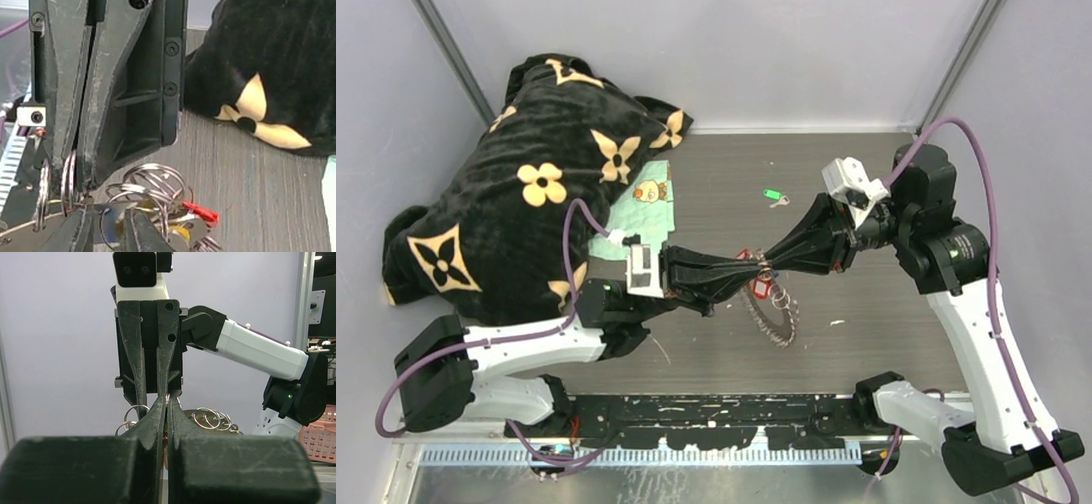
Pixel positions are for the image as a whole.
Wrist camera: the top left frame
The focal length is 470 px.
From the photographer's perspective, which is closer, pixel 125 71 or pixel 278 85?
pixel 125 71

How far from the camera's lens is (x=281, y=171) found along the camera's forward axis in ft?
2.189

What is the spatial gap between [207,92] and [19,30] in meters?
0.372

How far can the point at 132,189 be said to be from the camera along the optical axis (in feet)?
0.502

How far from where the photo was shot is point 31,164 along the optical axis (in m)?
0.638

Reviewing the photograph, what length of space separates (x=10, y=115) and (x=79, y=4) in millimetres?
547

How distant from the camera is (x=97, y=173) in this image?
0.494ft

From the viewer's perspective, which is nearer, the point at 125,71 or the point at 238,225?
the point at 125,71

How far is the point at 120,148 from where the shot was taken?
0.639 ft

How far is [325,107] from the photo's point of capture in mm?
628

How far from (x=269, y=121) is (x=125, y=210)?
0.543 m

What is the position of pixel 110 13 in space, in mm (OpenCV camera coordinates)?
(-22, -42, 180)

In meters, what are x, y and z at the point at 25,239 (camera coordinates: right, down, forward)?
(-0.045, 0.036, 0.144)

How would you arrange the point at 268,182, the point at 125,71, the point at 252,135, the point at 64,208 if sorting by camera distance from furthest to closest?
the point at 252,135, the point at 268,182, the point at 125,71, the point at 64,208

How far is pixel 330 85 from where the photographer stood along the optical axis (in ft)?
2.009

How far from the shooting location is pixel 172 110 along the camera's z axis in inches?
8.55

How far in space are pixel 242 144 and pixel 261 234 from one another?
14.4 cm

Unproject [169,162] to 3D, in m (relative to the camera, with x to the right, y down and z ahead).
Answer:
(0.002, 0.052, 0.663)

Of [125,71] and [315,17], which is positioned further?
[315,17]

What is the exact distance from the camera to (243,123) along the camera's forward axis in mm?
687

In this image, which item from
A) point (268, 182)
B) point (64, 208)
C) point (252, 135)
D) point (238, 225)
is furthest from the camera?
point (252, 135)

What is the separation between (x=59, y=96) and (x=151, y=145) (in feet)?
0.201

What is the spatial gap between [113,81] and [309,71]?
0.492 metres
